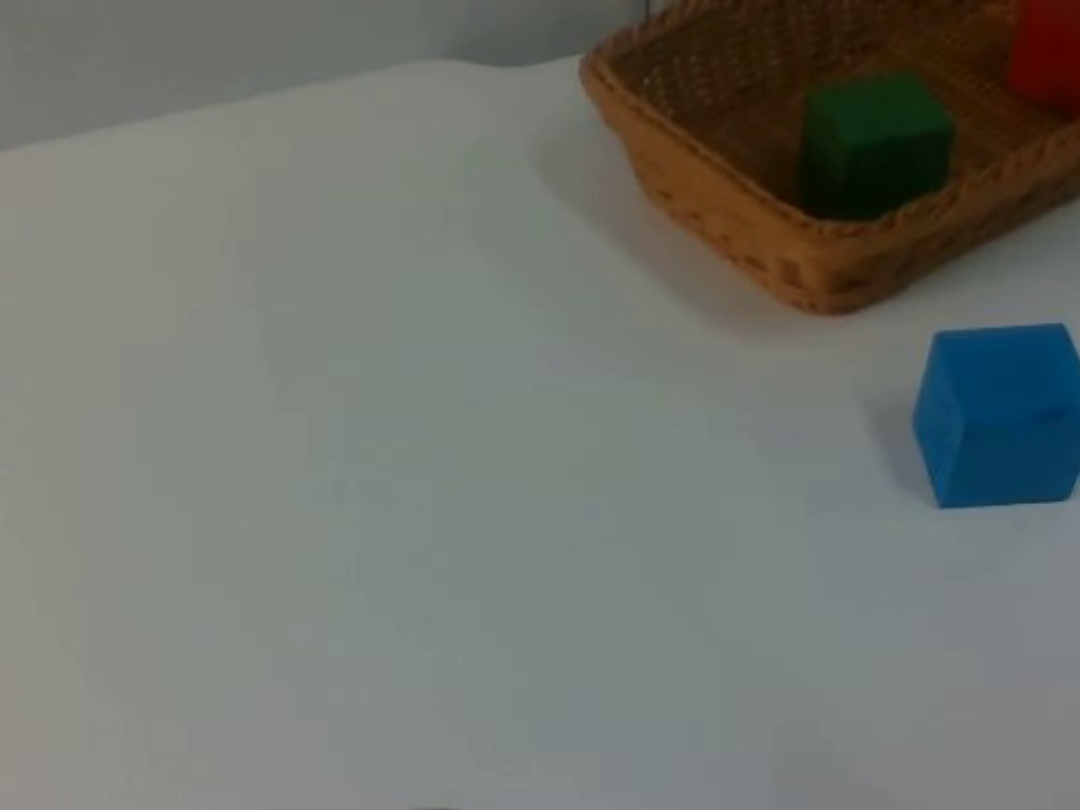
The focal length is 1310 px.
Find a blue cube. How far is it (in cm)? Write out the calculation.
Location: (1008, 412)
Edge pixels: (1001, 328), (1012, 503)
Apparent size = √((1012 − 1001)² + (503 − 328)²) = 175 px
Physical size ≈ 6.7 cm
Depth = focal length × physical size ÷ apparent size = 1310 × 6.7 ÷ 175 = 50.2 cm
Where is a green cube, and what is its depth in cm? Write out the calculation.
Location: (875, 133)
Edge pixels: (802, 146), (952, 146)
Apparent size = 952 − 802 = 150 px
Physical size ≈ 6.5 cm
Depth = focal length × physical size ÷ apparent size = 1310 × 6.5 ÷ 150 = 56.8 cm
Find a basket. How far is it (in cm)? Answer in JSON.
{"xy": [699, 86], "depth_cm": 65.8}
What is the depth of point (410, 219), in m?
0.656
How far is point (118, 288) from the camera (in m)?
0.634
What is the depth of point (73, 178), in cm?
69.5
